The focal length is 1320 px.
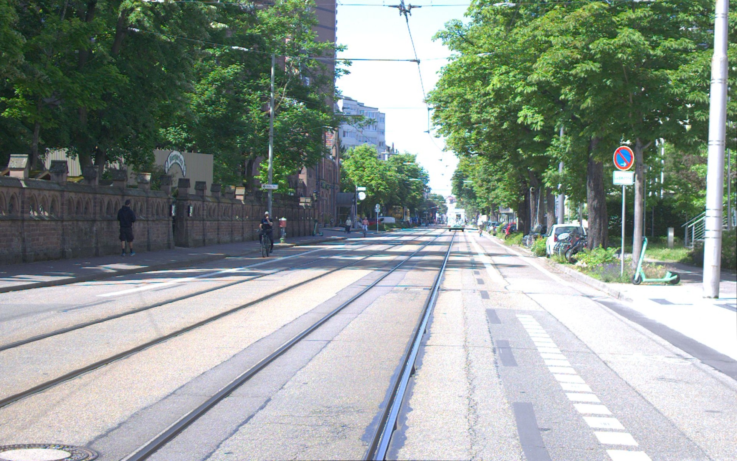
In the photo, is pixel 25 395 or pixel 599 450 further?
pixel 25 395

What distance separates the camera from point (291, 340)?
50.3 ft

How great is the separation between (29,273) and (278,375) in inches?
685

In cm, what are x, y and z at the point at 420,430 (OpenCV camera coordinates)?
(38, 141, 915)

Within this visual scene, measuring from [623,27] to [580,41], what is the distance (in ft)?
3.70

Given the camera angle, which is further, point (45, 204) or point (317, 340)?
point (45, 204)

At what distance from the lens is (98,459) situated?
25.7 ft

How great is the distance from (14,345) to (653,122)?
22.6 m

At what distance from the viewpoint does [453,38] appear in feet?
151

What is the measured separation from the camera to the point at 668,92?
32.6 metres

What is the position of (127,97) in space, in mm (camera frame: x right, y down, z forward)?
(-9817, -5250, 54167)

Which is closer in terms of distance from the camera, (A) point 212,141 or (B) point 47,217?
(B) point 47,217

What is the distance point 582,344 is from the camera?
52.2ft

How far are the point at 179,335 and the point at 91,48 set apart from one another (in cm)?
3726

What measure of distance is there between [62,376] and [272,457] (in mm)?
4133

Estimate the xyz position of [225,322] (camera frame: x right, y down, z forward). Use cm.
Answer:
(-187, 127, 1751)

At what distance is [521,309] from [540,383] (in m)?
9.54

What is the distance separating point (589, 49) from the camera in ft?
106

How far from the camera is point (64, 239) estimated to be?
1478 inches

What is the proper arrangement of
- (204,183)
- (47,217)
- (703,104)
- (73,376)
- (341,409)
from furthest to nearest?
(204,183) > (47,217) > (703,104) > (73,376) > (341,409)

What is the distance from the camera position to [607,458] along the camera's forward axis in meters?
8.35

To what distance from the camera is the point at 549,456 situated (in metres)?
8.28

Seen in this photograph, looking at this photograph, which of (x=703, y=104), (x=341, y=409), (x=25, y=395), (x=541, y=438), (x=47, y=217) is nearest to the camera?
(x=541, y=438)
